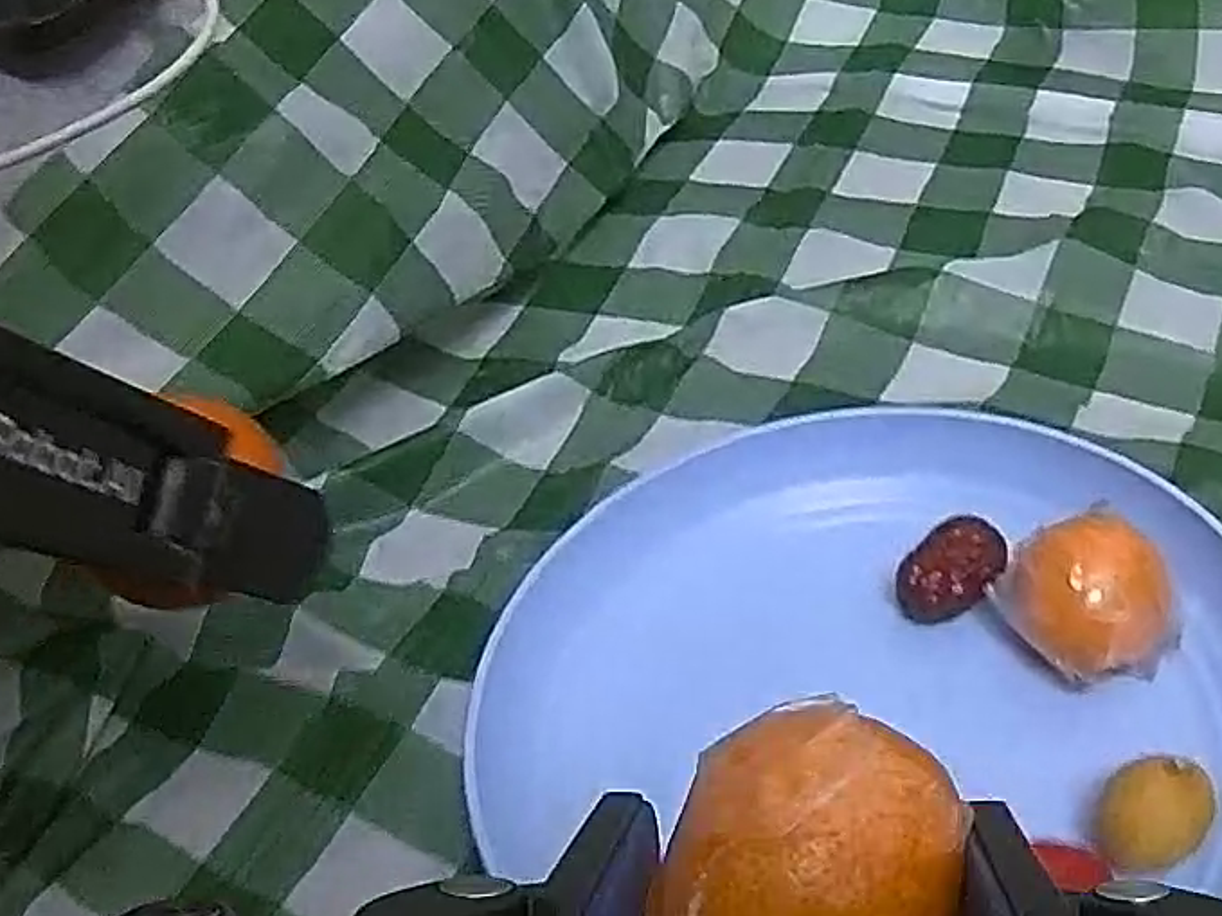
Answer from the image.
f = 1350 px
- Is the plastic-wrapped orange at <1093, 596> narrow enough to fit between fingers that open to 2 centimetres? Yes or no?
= No.
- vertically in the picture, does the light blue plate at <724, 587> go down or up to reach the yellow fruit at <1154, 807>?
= down
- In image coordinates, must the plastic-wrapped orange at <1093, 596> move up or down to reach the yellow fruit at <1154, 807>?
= down
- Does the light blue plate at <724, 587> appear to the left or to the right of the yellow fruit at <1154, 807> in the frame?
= left
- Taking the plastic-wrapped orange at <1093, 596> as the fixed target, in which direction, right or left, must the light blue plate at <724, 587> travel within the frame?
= right
